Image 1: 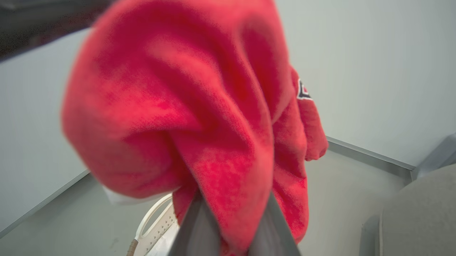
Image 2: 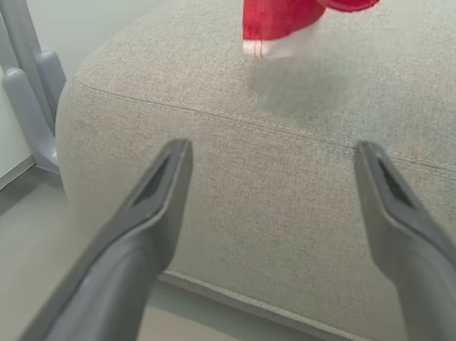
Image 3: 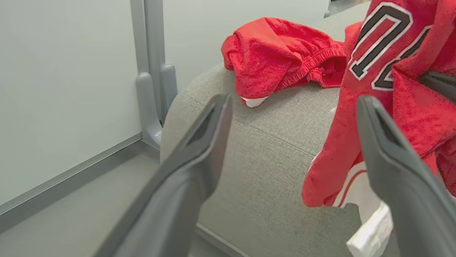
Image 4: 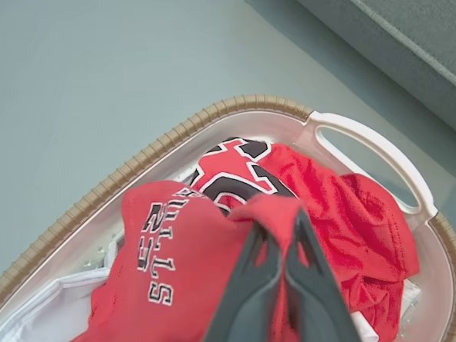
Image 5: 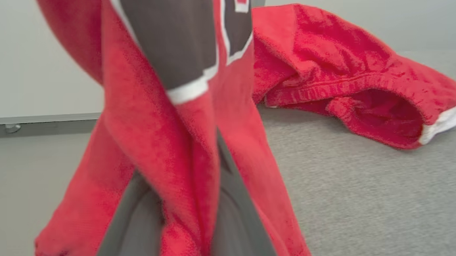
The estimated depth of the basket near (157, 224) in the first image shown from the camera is 392 millimetres.
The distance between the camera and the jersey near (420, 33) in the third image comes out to 197 millimetres.
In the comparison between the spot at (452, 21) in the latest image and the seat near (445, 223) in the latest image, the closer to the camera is the seat near (445, 223) in the latest image.
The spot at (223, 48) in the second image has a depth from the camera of 411 millimetres.
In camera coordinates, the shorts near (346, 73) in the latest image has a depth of 327 millimetres.
